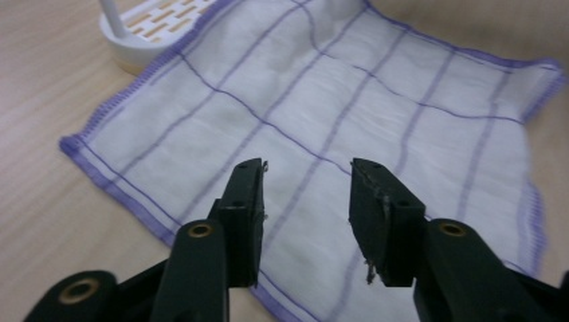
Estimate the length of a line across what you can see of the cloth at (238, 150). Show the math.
True size ≈ 28.2 cm
Opposite edges: (79, 132), (530, 184)
Size in pixels = √((530 - 79)² + (184 - 132)²) = 454 px
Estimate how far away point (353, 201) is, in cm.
10.0
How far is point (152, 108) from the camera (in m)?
0.19
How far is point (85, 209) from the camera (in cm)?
14.8
